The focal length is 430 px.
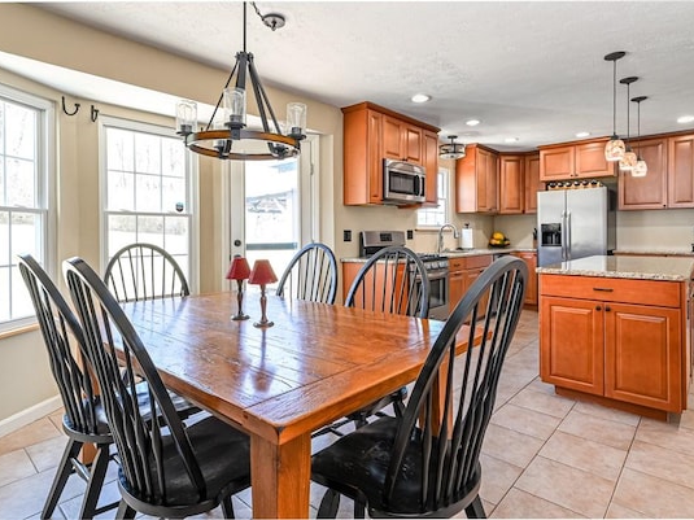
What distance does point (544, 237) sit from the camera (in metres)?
5.66

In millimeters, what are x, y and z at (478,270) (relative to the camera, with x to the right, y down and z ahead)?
(1590, 126, 5263)

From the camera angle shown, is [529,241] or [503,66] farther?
[529,241]

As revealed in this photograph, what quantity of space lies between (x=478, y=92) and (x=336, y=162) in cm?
135

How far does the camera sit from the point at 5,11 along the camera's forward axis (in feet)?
6.75

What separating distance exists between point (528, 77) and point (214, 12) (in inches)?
90.1

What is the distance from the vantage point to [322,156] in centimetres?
402

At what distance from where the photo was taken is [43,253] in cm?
266

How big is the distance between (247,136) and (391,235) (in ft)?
10.8

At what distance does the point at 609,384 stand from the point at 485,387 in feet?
6.39

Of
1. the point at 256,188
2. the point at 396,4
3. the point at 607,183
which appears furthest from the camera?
the point at 607,183

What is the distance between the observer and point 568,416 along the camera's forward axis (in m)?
2.56

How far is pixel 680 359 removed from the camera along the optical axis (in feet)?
7.76

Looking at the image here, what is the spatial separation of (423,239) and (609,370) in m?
3.08

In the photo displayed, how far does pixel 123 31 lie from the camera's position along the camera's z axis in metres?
2.43

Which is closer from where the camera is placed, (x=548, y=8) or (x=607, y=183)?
(x=548, y=8)

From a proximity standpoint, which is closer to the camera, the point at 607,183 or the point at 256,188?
the point at 256,188

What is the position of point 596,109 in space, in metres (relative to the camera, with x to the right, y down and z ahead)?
(2.35, -1.42, 4.09)

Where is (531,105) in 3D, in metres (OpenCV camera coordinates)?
(1.69, -1.42, 3.99)

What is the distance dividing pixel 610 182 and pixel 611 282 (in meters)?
3.80

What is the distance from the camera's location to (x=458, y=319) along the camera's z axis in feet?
3.09

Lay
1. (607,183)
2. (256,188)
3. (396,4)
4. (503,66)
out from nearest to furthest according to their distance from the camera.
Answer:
(396,4), (503,66), (256,188), (607,183)

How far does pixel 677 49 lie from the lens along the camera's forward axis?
2.79 m
